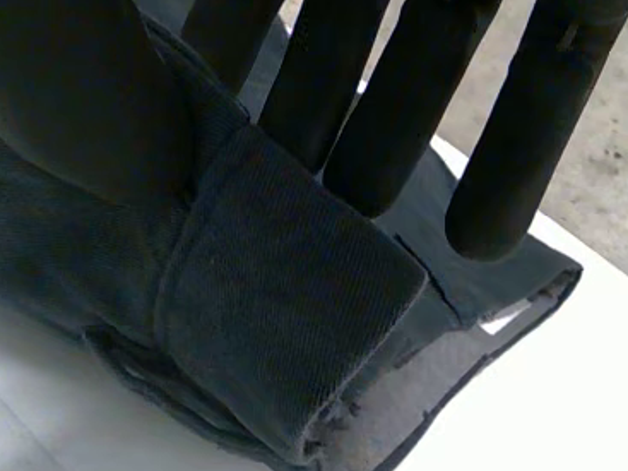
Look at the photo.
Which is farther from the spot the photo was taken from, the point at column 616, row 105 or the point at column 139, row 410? The point at column 616, row 105
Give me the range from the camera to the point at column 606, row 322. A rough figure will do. 0.45 meters
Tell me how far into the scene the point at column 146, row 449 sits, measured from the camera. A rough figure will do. 0.18 meters
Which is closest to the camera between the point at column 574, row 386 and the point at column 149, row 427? The point at column 149, row 427
